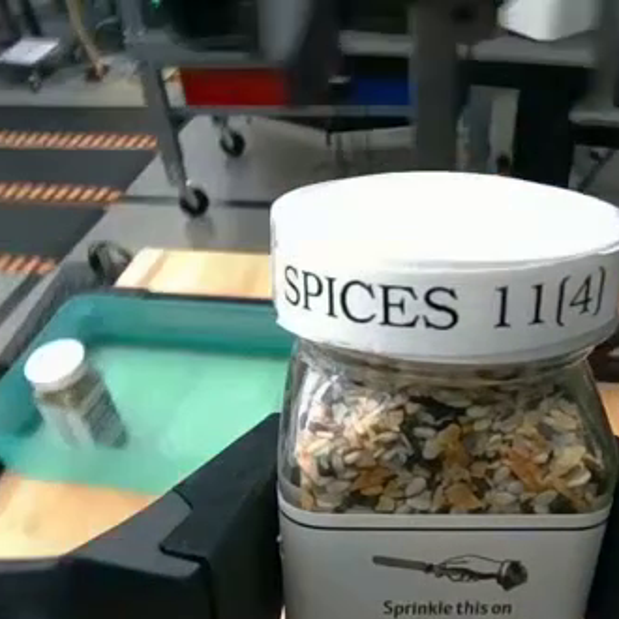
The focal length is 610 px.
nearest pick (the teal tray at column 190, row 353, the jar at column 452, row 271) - The jar.
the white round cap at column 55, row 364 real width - 1.9 in.
